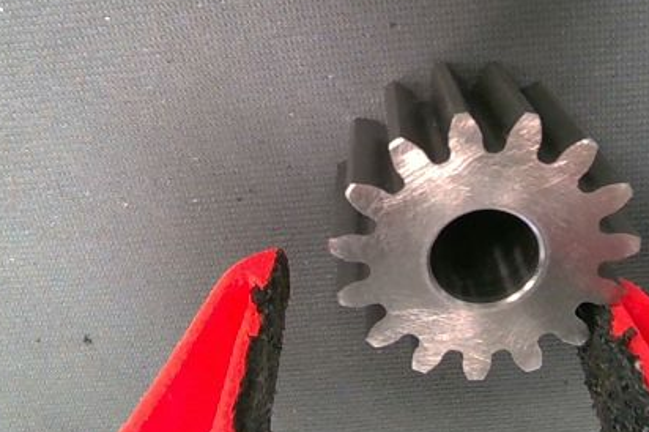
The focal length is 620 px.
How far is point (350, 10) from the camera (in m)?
0.093
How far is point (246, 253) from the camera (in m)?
0.111
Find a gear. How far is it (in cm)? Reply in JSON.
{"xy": [531, 182], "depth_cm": 7.9}
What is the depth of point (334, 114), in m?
0.100
